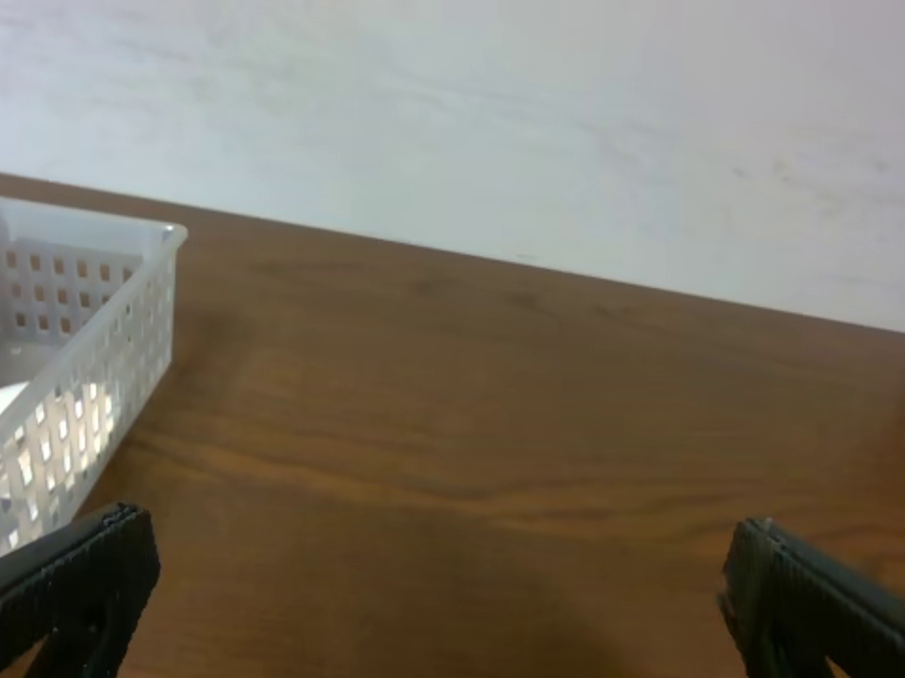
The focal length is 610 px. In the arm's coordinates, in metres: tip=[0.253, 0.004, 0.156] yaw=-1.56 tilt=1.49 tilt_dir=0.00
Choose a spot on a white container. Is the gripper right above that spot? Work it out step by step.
White container: at (19, 289)
Going straight down, the gripper lands: below the image
Gap right in the image ~ -0.244 m
Gap up in the image ~ 0.269 m
Image right, in the arm's axes = (cos(yaw), sin(yaw)) = (cos(-1.56), sin(-1.56)) = (0.011, -1.000)
Image up, in the arm's axes = (-sin(yaw), cos(yaw)) = (1.000, 0.011)
Move = gap right * image right + gap up * image up = -0.244 * (0.011, -1.000) + 0.269 * (1.000, 0.011) = (0.266, 0.247) m
Target = tip + move = (0.253, 0.004) + (0.266, 0.247) = (0.519, 0.251) m
Length of the move = sqrt(0.266**2 + 0.247**2) = 0.363 m
Lined up (within 0.02 m)? 0.363 >= 0.02, so no
